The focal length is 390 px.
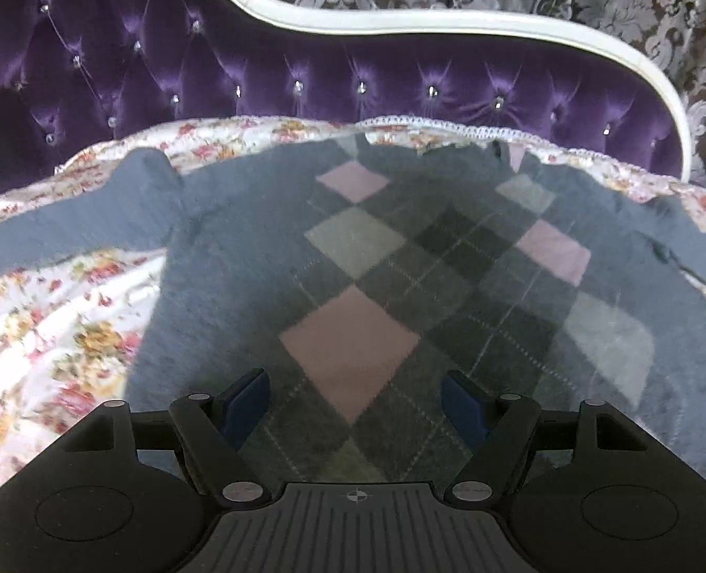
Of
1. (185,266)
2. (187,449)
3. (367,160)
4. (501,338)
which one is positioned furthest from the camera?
(367,160)

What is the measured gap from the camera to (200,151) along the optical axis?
0.387 m

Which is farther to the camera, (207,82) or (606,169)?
(207,82)

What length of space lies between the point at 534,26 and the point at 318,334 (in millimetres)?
524

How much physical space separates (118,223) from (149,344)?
0.138 meters

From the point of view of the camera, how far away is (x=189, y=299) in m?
0.197

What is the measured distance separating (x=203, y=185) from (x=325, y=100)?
0.271 meters

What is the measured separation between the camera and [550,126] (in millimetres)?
460

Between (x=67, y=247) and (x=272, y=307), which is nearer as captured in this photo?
(x=272, y=307)

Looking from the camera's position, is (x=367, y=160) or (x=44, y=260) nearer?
(x=44, y=260)

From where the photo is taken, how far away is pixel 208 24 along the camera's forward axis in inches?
17.00

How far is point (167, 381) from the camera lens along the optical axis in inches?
6.07

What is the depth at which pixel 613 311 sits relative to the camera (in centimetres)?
19.0

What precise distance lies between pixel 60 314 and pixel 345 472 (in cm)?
19.2

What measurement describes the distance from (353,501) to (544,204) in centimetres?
31.0

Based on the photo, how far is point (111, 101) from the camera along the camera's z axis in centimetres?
44.4

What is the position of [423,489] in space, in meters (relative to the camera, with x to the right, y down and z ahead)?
(0.012, 0.036, 0.061)

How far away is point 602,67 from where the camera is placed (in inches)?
16.01

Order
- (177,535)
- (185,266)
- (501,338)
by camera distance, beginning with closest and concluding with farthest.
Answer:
(177,535) < (501,338) < (185,266)

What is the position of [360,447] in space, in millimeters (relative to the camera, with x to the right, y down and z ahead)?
(3, 60, 136)

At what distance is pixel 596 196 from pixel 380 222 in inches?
9.14

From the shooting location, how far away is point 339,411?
0.149m

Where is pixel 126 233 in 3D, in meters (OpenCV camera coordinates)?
(-0.165, -0.039, 0.247)
